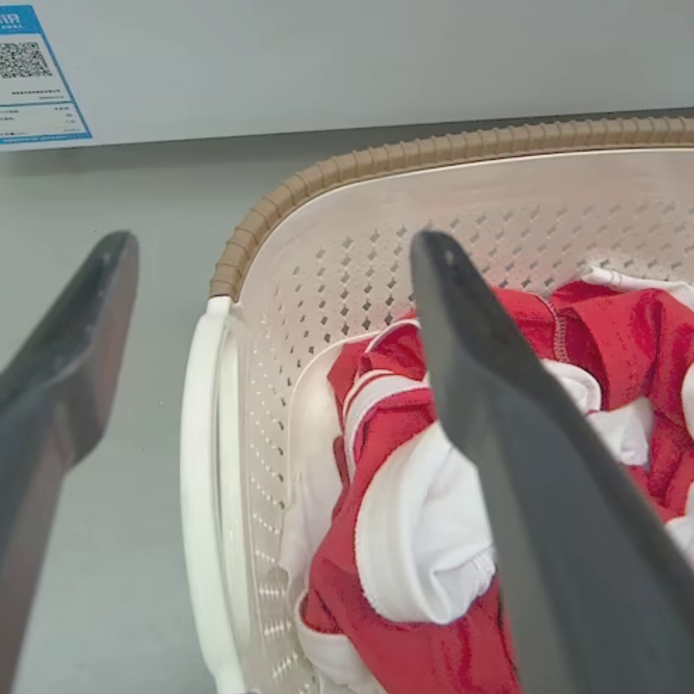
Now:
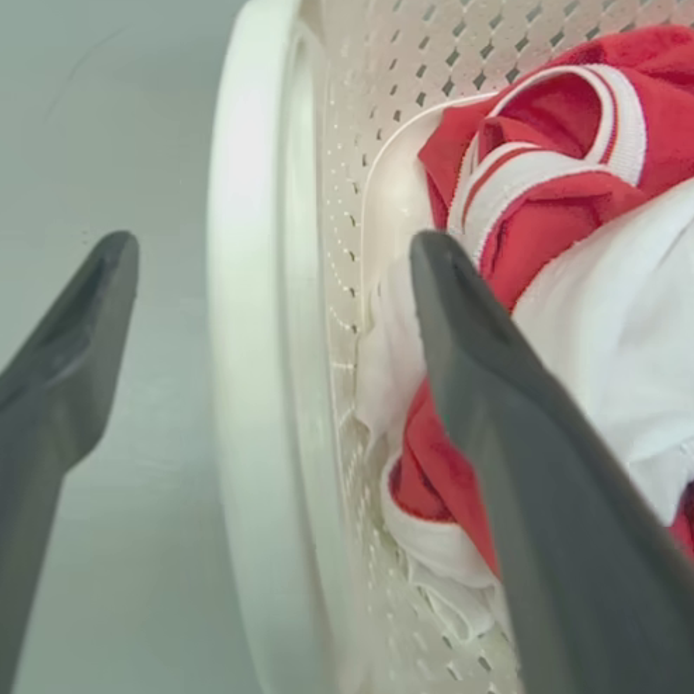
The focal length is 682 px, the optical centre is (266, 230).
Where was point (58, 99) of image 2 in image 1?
hidden
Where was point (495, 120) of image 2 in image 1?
[368, 354]
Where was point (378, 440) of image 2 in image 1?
[294, 581]
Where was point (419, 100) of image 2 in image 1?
[326, 338]
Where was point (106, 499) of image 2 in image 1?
[101, 640]
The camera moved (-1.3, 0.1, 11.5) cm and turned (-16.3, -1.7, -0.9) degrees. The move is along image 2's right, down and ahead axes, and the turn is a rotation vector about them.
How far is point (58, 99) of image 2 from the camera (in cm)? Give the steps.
Match in image 1: hidden, so can't triangulate
Depth ≈ 26.0 cm
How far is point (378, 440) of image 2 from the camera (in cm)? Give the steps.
Match in image 1: (294, 581)
Lens distortion: small
Corrected for the turn = (294, 581) rotated by (16.3, 1.7, 0.9) degrees = (307, 363)
Shift in y = 363 - 440 = -77 px
Pixels from centre = 363 - 230 = 133 px
Depth = (focal length · move down - pixels from centre · move ahead) / shift = (682 · 0.1 - 133 · 11.5) / (-77) = (68.2 - 1529.5) / (-77) = -1461.3 / (-77) = 19.0 cm
